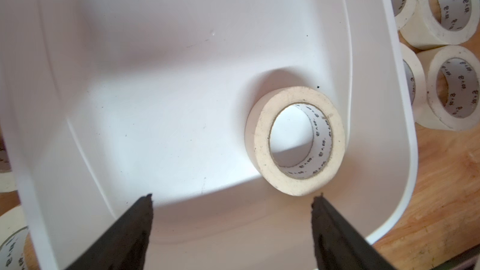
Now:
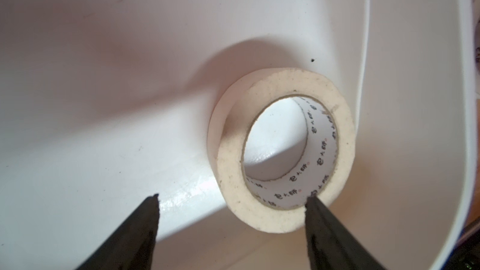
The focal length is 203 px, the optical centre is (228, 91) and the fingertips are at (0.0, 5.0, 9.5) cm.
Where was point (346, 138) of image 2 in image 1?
[338, 137]
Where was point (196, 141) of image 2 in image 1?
[238, 128]
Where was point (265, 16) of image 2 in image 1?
[288, 55]
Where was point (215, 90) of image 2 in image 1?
[253, 97]
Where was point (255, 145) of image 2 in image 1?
[277, 138]
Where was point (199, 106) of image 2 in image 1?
[242, 106]
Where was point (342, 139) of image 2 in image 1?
[335, 137]
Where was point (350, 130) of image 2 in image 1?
[341, 132]
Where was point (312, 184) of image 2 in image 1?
[314, 167]
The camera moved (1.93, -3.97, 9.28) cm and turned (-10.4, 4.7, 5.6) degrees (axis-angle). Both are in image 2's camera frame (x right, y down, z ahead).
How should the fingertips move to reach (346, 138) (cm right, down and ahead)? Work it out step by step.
Same point in image 1: (338, 137)
Lens distortion: small
Without the rotation = (338, 137) rotated by (10.4, -4.7, -5.6) degrees = (317, 89)
Disparity in y = 89 − 138 = -49 px
Pixels from centre = 89 − 91 = -2 px
Depth = (focal length × move down − pixels from centre × move ahead) / disparity = (203 × (-3.97) − (-2) × 9.28) / (-49) = (-805.91 − (-18.56)) / (-49) = -787.35 / (-49) = 16.1 cm
Right of the camera ≈ 9.4 cm
Down from the camera ≈ 3.5 cm
From the fingertips = (right, down, depth) − fingertips = (9.4, 3.5, 16.1) − (0.0, 5.0, 9.5) = (9.4, -1.5, 6.6) cm
Between the fingers? no
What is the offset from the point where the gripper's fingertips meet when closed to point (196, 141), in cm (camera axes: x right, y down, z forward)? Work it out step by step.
Same point in image 1: (238, 128)
Lens distortion: small
Without the rotation = (238, 128) rotated by (10.4, -4.7, -5.6) degrees = (223, 90)
Disparity in y = 90 − 141 = -51 px
Pixels from centre = 90 − 91 = -1 px
Depth = (focal length × move down − pixels from centre × move ahead) / disparity = (203 × (-3.97) − (-1) × 9.28) / (-51) = (-805.91 − (-9.28)) / (-51) = -796.63 / (-51) = 15.6 cm
Right of the camera ≈ -2.5 cm
Down from the camera ≈ 3.6 cm
From the fingertips = (right, down, depth) − fingertips = (-2.5, 3.6, 15.6) − (0.0, 5.0, 9.5) = (-2.5, -1.4, 6.1) cm
Between the fingers? no
